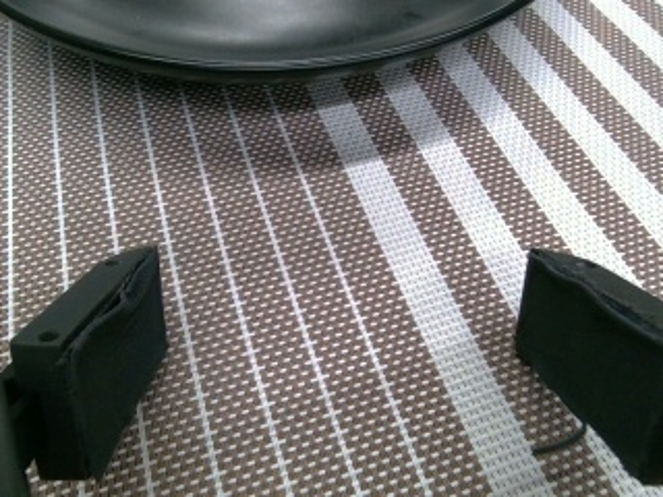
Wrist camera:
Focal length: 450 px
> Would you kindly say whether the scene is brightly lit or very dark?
Brightly lit
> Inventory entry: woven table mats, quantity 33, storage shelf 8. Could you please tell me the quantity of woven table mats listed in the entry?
The entry lists a quantity of 33 woven table mats.
> Farther one, pixel (x=402, y=444) or pixel (x=622, y=268)?
Pixel (x=622, y=268).
> Please tell me whether pixel (x=67, y=119) or pixel (x=581, y=473) is farther from the camera.
Pixel (x=67, y=119).
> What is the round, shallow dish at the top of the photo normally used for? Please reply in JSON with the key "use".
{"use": "holding or serving food"}
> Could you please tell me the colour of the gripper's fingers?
Black
> Verify: the black plate at (x=257, y=32) has smaller depth from the camera than pixel (x=357, y=473). (yes/no)
No.
